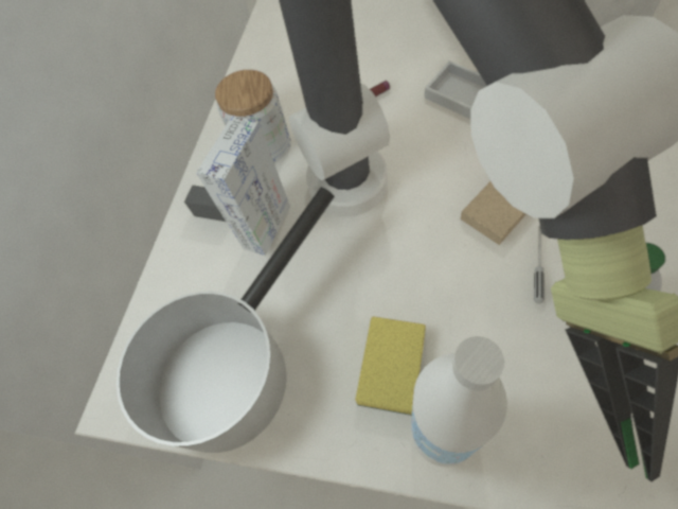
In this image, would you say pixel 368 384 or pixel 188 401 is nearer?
pixel 368 384

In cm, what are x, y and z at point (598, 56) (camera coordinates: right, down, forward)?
(14.7, -11.2, 26.5)

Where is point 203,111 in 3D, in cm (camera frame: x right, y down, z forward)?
(-31.5, -33.3, 113.2)

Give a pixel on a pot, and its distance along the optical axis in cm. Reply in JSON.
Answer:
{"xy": [211, 361], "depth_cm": 62.4}

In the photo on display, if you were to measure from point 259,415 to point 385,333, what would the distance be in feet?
0.577

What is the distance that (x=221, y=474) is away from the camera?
4.338 ft

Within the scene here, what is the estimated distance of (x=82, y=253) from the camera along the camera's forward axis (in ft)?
2.626

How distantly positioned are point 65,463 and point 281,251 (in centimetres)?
123.7

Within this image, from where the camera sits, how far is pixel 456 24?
0.290 m

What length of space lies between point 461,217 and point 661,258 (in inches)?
10.56

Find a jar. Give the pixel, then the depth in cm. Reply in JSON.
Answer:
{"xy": [255, 105], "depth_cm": 66.8}

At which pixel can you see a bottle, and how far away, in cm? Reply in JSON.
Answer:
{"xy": [459, 402], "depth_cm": 33.5}

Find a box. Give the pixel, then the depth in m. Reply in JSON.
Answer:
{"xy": [492, 214], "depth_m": 0.655}

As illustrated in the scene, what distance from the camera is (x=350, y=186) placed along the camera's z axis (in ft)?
2.234

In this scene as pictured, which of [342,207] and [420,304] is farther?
[342,207]

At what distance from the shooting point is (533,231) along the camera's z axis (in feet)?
2.163

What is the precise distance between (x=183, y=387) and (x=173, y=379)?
0.019 meters

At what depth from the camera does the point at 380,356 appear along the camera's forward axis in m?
0.578

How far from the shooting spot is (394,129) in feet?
2.550

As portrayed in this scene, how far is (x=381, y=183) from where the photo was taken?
27.10 inches

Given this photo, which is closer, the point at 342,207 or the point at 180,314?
the point at 180,314
